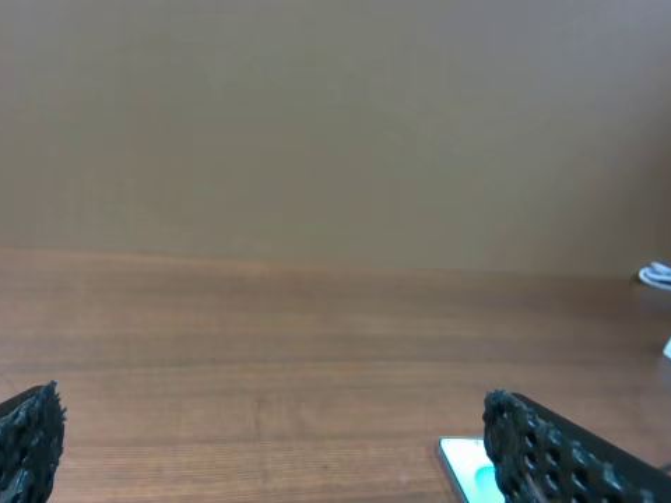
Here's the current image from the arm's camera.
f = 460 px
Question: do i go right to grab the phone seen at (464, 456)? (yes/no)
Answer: yes

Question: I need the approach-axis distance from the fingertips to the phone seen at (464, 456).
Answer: 0.182 metres.

